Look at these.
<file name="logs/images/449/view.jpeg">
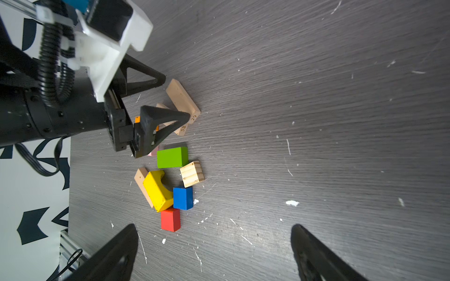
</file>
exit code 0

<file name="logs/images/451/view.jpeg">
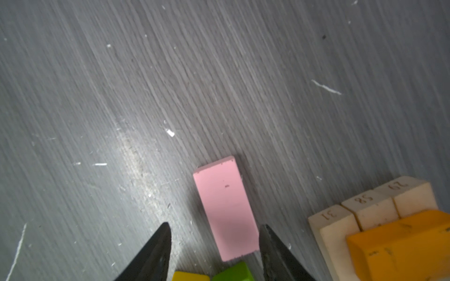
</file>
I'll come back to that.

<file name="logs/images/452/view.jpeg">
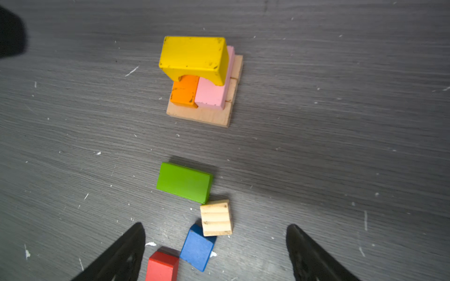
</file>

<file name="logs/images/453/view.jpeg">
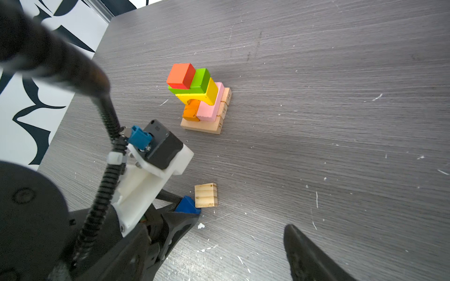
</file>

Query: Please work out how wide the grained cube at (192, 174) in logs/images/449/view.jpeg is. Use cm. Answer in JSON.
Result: {"value_cm": 3}
